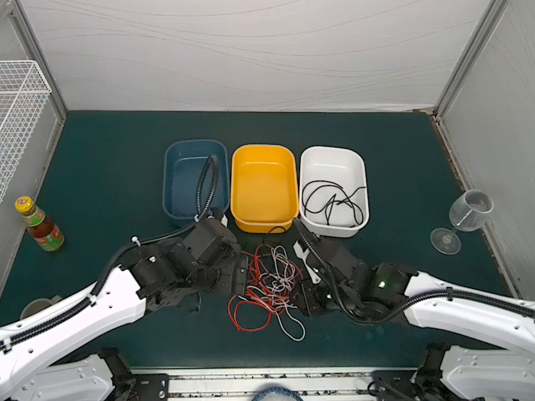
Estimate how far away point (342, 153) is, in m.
1.091
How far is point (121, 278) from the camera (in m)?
0.522
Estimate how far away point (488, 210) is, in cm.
80.9
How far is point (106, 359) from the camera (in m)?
0.653
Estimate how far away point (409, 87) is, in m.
1.192
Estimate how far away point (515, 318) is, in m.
0.477
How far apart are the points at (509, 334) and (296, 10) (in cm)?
78.7
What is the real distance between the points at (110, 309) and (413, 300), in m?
0.398
